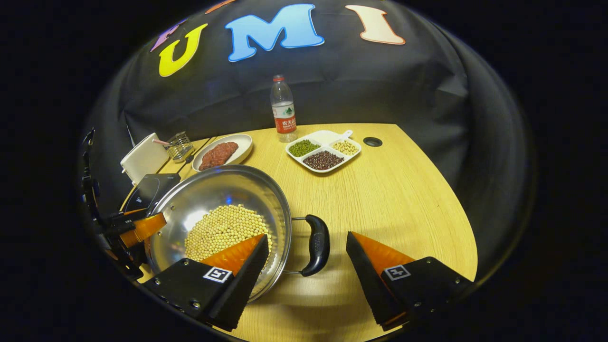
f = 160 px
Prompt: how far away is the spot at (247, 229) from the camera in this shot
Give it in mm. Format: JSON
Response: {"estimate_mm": 221}

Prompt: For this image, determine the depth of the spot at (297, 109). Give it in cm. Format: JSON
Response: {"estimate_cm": 49.6}

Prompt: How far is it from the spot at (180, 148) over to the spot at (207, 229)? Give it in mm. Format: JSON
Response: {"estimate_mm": 443}

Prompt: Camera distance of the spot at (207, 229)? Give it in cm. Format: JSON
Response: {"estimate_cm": 22.2}

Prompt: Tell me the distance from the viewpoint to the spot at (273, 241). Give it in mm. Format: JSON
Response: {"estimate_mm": 197}

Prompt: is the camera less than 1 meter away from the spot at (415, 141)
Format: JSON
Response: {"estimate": true}

